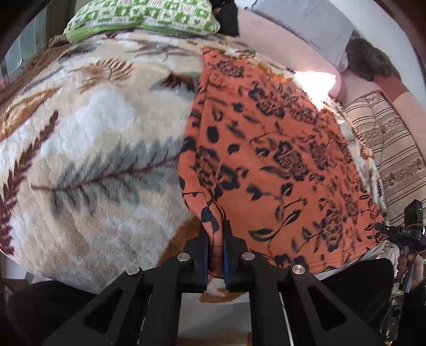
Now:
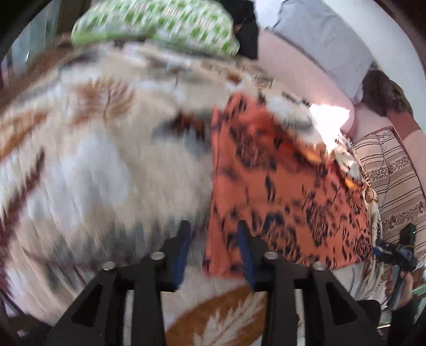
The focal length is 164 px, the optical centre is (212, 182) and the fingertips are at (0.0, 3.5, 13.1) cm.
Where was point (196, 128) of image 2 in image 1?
[186, 83]
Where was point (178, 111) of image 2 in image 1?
[171, 73]
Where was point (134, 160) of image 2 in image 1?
[137, 102]
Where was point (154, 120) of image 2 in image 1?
[151, 78]
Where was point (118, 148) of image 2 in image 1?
[124, 95]
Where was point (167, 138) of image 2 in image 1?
[163, 90]
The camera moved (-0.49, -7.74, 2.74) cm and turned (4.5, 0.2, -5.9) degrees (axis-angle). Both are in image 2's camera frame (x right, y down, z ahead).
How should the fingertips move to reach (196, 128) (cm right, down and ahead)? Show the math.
Same point in image 1: (186, 83)
Lens distortion: too large to triangulate
Depth ≈ 22.4 cm
Right of the camera ≈ -2.3 cm
Down from the camera ≈ -7.8 cm
From the fingertips = (right, down, depth) - fingertips = (-2.3, -7.8, 22.4) - (0.0, 3.5, 13.1) = (-2.3, -11.3, 9.3) cm
Between the fingers? no
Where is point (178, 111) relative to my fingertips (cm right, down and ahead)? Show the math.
Same point in image 1: (171, 73)
Lens distortion: too large to triangulate
Depth ≈ 21.7 cm
Right of the camera ≈ -4.8 cm
Down from the camera ≈ -10.2 cm
From the fingertips = (right, down, depth) - fingertips = (-4.8, -10.2, 21.7) - (0.0, 3.5, 13.1) = (-4.8, -13.7, 8.6) cm
Between the fingers? no
